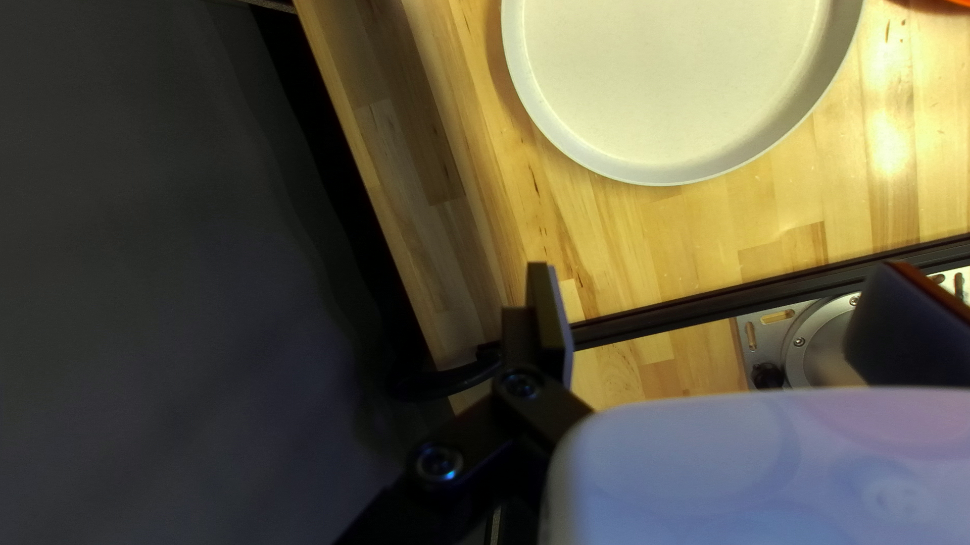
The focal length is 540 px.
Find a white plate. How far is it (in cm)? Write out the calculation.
Location: (668, 86)
Opposite edges: (518, 92), (824, 92)
Apparent size = 824 - 518 = 306 px
True size ≈ 22.9 cm
Distance = focal length · true size / apparent size = 540 · 22.9 / 306 = 40.4 cm
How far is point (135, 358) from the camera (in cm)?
34.1
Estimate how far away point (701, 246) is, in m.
0.46
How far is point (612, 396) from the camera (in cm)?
52.5
